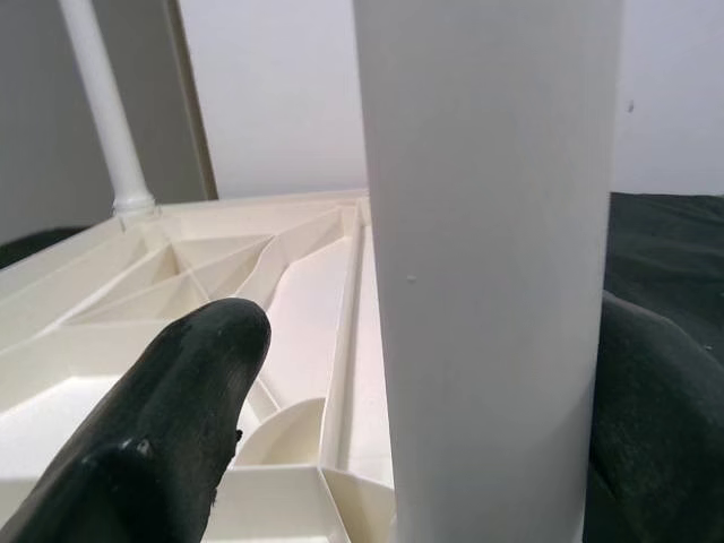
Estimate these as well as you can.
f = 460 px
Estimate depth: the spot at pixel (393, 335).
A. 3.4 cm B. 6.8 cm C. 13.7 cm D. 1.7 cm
B.

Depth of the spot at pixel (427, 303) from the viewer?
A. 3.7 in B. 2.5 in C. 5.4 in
B.

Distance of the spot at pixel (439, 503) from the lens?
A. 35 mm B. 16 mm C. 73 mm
C.

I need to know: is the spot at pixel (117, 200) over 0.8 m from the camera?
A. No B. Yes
A.

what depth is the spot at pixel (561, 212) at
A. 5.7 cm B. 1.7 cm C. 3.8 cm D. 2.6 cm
A.

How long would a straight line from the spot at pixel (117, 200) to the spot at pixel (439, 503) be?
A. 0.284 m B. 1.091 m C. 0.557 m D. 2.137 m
C.

